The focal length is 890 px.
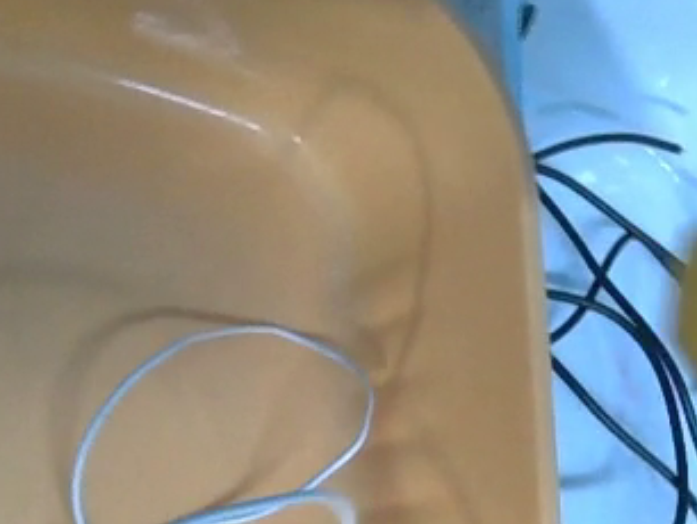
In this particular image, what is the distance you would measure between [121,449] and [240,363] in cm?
3.6

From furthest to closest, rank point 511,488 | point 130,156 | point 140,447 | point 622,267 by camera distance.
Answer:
point 622,267, point 130,156, point 140,447, point 511,488

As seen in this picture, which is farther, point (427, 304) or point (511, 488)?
point (427, 304)

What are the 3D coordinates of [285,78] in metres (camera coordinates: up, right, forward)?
(0.044, -0.015, 0.220)

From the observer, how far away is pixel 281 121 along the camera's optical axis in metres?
0.23

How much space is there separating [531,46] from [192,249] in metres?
0.13

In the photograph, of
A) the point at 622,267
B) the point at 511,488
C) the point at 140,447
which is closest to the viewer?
the point at 511,488

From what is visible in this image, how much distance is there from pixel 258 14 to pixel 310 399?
0.09 metres

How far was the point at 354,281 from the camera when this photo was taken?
23.1cm

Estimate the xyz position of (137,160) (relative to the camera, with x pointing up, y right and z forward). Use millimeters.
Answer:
(24, -50, 218)

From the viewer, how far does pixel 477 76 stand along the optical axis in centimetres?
20.0

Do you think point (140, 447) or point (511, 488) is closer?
point (511, 488)

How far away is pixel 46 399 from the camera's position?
0.19 m

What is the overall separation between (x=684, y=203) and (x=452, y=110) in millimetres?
155

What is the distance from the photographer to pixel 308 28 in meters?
0.21

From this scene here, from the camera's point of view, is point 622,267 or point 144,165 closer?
point 144,165

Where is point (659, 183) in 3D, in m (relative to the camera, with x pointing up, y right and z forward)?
(0.028, 0.113, 0.319)

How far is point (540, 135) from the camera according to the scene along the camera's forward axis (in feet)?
0.98

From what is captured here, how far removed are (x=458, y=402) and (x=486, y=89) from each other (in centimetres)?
7.0

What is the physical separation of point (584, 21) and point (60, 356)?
0.607 feet

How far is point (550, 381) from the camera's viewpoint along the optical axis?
0.18 metres

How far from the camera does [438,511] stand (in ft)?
0.63

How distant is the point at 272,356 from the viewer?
0.722 ft
